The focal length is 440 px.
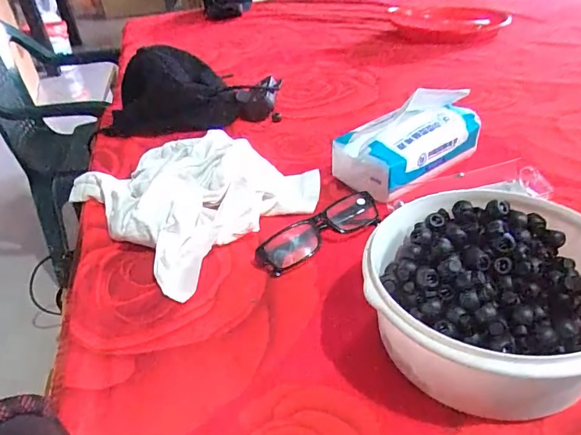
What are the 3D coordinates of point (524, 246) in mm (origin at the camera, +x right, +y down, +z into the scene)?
(169, 21, 316)

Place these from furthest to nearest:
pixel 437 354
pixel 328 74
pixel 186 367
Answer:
pixel 328 74
pixel 186 367
pixel 437 354

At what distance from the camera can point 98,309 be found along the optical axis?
0.382 metres

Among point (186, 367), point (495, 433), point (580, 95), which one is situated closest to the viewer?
point (495, 433)

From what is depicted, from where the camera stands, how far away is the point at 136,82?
74.1cm

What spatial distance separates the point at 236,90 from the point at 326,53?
0.304 meters

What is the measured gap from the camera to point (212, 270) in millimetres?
418

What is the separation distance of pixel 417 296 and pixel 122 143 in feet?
1.767

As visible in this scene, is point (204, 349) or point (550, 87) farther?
point (550, 87)

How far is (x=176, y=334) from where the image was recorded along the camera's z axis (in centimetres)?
35.6

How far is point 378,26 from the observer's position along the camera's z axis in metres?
1.135

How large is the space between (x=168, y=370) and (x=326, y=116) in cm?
48.5

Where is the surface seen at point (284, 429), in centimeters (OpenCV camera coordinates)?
(-0.4, 13.9, 28.6)

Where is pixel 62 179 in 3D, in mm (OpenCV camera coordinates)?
(-532, -88, 1018)

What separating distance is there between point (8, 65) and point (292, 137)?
2.905ft

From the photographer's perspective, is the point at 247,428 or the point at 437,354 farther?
the point at 247,428

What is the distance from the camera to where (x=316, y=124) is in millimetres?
671

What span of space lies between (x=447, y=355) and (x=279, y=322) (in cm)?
15.8

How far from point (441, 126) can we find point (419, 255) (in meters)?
0.223

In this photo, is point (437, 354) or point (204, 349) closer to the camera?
point (437, 354)

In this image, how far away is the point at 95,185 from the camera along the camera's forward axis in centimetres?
53.7

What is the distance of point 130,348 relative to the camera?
35.0cm

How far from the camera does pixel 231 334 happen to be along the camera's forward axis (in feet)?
1.170
